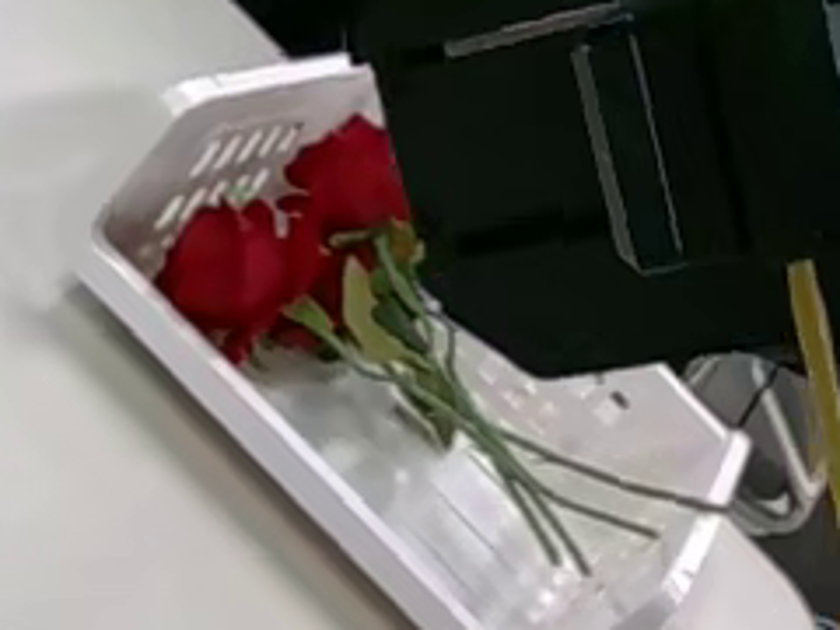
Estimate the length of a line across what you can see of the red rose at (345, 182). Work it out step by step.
Real span ≈ 5.8 cm
Edges: (329, 134), (361, 230)
Span in the image = √((361 - 329)² + (230 - 134)²) = 101 px
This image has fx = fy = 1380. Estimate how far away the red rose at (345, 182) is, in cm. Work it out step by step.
Distance from the camera = focal length × real span / span in the image = 1380 × 5.8 / 101 = 79.2 cm
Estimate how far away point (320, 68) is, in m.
0.831
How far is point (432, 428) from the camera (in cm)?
85.5
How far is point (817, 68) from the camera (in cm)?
12.7
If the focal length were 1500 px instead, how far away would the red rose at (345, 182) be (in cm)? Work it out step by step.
Distance from the camera = focal length × real span / span in the image = 1500 × 5.8 / 101 = 86.1 cm
